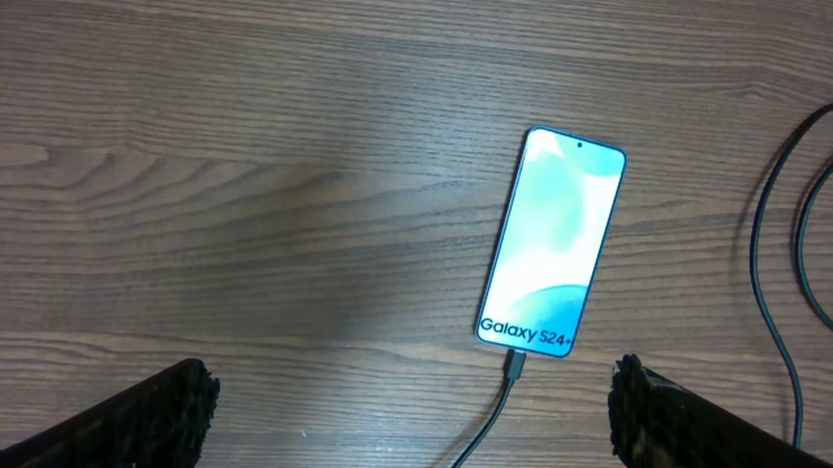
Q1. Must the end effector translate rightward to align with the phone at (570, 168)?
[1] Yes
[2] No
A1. 1

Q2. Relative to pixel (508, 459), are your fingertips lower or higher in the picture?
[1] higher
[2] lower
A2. 1

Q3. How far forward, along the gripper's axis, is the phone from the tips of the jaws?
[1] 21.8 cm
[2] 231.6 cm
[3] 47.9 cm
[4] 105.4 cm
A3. 1

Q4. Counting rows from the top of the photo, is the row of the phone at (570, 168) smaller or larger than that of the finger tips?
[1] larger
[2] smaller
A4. 2

